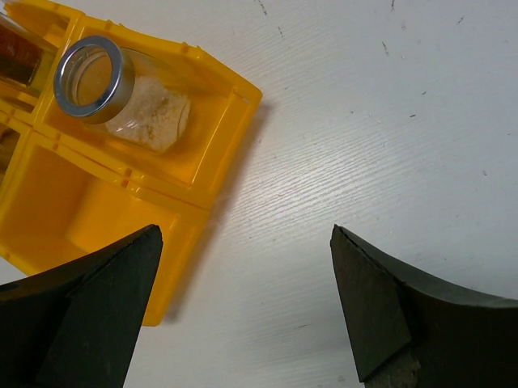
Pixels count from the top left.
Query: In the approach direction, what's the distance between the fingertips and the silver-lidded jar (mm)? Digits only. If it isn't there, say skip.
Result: 162
